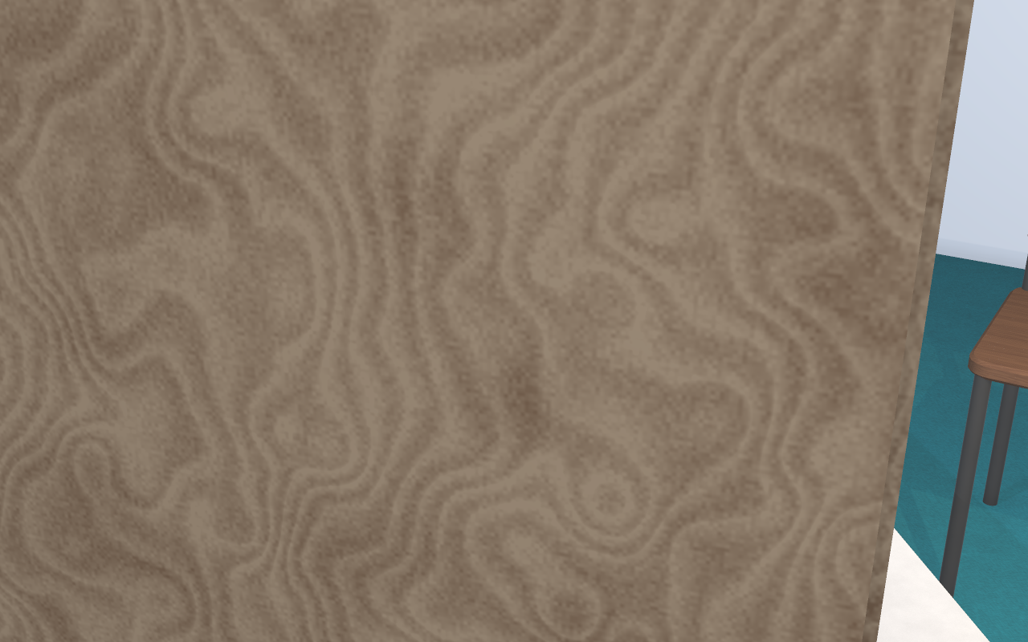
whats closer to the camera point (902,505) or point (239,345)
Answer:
Point (239,345)
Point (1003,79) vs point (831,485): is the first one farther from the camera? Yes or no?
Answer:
Yes
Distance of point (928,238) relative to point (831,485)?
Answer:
0.060 metres
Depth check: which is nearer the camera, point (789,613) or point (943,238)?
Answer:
Point (789,613)
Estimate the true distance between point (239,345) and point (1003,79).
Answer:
3.671 metres
